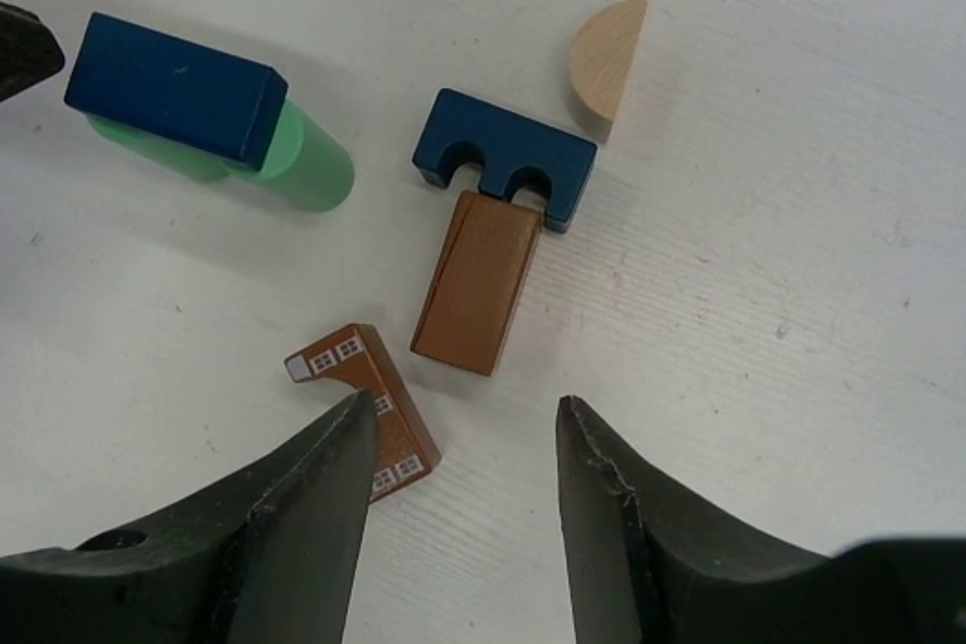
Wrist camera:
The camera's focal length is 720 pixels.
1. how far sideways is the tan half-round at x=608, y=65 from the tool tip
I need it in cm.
right: 4.4
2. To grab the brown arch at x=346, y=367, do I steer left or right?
left
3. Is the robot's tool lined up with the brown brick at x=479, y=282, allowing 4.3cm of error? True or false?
False.
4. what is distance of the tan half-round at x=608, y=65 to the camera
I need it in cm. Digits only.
24.8
